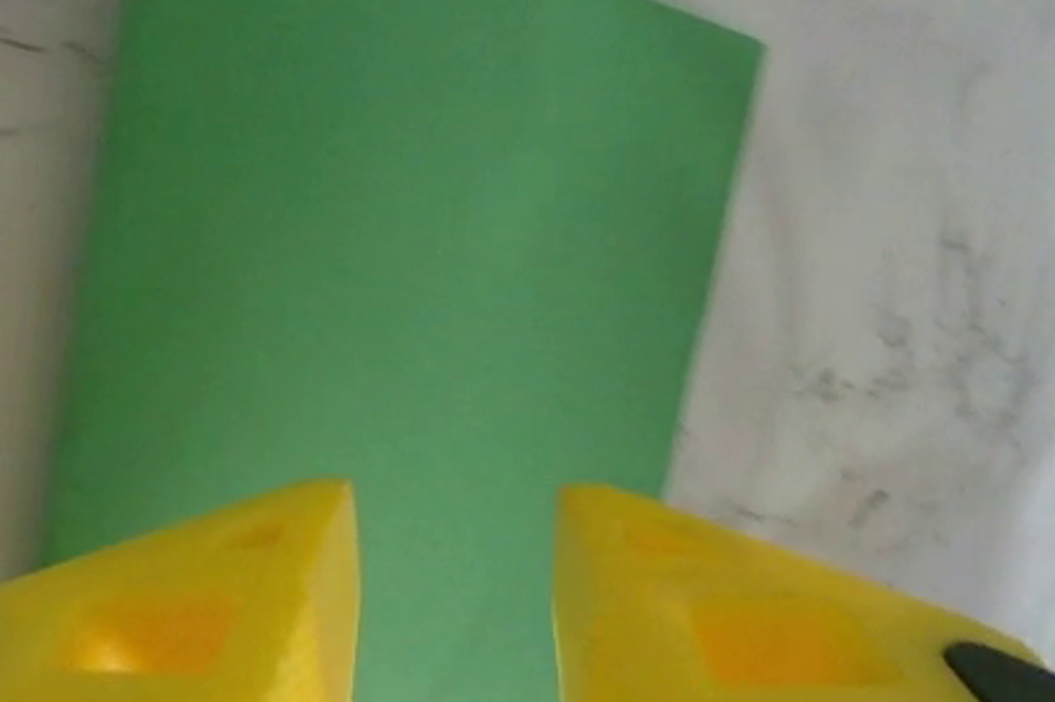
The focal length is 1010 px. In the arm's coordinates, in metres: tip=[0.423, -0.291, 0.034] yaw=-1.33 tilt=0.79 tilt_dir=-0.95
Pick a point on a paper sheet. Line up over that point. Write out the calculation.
Paper sheet: pixel (400, 279)
Going straight down, the gripper lands at: (334, 462)
Gap right in the image ≈ 0.009 m
Gap up in the image ≈ 0.018 m
Image right, in the arm's axes = (cos(yaw), sin(yaw)) = (cos(-1.33), sin(-1.33)) = (0.238, -0.971)
Image up, in the arm's axes = (-sin(yaw), cos(yaw)) = (0.971, 0.238)
Move = gap right · image right + gap up · image up = 0.009 · (0.238, -0.971) + 0.018 · (0.971, 0.238) = (0.020, -0.004) m
Goal = tip + move = (0.423, -0.291) + (0.020, -0.004) = (0.443, -0.295) m
Length of the move = √(0.020² + (-0.004)²) = 0.02040 m
Lined up already (within 0.02 m)? 0.02040 ≥ 0.02, so no
